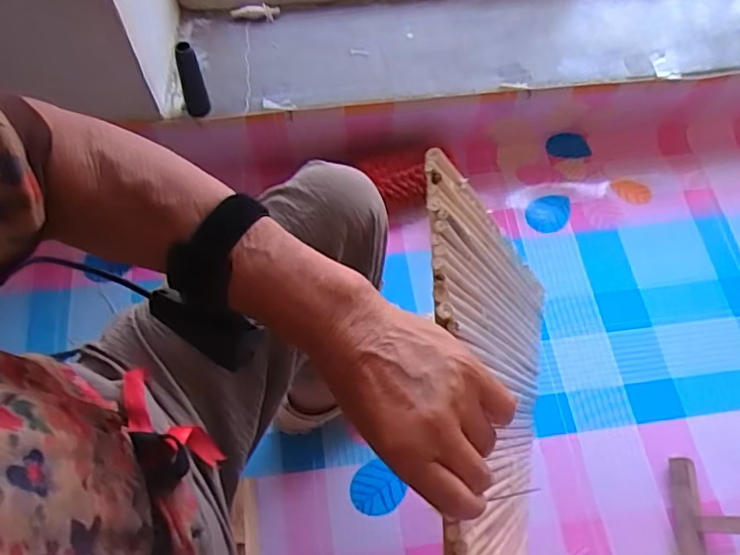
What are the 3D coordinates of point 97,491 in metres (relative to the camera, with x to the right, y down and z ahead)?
(-0.138, 0.108, 0.294)

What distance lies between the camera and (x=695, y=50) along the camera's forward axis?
3.098ft

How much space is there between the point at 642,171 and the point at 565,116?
198mm

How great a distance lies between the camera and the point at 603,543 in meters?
0.76

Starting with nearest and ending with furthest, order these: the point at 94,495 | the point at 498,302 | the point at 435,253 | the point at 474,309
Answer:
the point at 94,495 → the point at 435,253 → the point at 474,309 → the point at 498,302

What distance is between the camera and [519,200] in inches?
41.62

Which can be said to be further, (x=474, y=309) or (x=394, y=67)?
(x=394, y=67)

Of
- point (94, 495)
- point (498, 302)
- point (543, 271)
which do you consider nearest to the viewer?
point (94, 495)

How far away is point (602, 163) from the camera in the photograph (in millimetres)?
1031

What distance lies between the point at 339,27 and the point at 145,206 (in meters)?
0.75

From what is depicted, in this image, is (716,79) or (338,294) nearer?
(338,294)

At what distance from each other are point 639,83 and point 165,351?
2.751 ft

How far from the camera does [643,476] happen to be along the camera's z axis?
2.620ft

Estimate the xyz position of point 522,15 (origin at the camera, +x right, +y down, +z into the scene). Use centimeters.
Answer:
(25.4, -43.7, 96.5)

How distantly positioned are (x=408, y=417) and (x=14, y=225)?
215 millimetres

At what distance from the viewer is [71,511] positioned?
0.27m

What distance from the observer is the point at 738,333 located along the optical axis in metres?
0.89

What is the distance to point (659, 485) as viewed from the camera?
2.598 ft

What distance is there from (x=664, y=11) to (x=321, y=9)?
0.58m

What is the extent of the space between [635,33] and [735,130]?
0.25m

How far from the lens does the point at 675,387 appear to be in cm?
85.4

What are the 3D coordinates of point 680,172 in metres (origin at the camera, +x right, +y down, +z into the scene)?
(0.560, -0.188, 1.041)

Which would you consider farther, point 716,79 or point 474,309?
point 716,79
